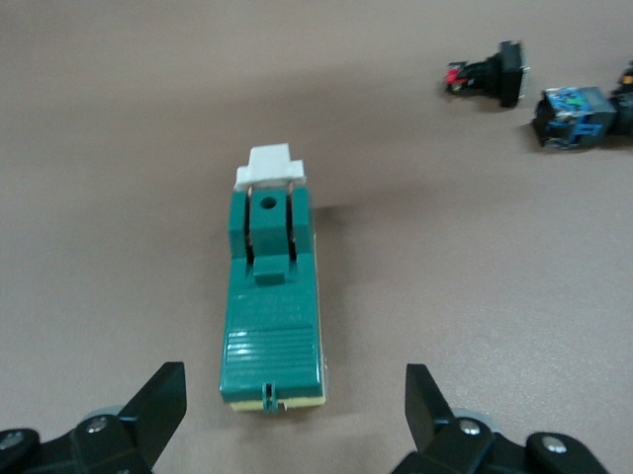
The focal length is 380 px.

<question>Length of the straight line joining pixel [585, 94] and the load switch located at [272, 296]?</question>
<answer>27.0 cm.</answer>
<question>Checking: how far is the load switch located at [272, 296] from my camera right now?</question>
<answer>18.6 cm.</answer>
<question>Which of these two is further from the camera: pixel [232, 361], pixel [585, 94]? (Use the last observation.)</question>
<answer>Pixel [585, 94].</answer>
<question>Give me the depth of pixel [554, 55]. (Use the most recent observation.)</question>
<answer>37.1 cm.</answer>
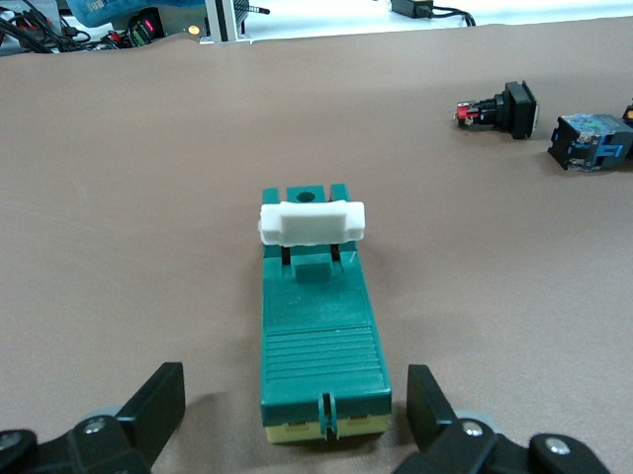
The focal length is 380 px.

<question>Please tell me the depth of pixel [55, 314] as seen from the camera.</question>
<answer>19.2 cm.</answer>
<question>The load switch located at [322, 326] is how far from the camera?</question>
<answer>14.5 cm.</answer>
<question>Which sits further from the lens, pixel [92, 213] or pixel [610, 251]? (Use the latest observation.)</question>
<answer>Pixel [92, 213].</answer>
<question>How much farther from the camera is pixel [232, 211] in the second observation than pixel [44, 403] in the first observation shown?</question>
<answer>6.5 cm.</answer>
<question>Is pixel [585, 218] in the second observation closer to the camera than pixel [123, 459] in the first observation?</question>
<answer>No.</answer>
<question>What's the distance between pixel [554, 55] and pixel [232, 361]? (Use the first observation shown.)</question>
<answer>40.9 cm.</answer>
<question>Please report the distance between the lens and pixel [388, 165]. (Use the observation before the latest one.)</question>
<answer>28.6 cm.</answer>
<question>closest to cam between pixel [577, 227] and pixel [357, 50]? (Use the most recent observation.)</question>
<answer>Pixel [577, 227].</answer>
